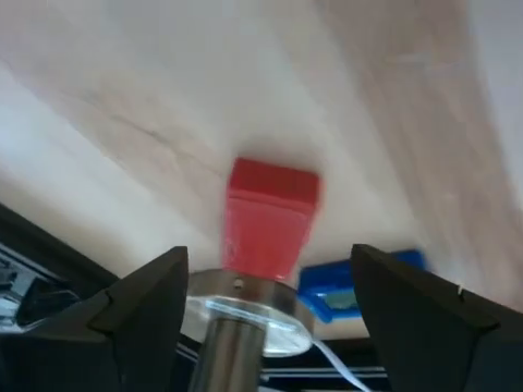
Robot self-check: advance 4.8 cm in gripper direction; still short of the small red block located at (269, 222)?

no

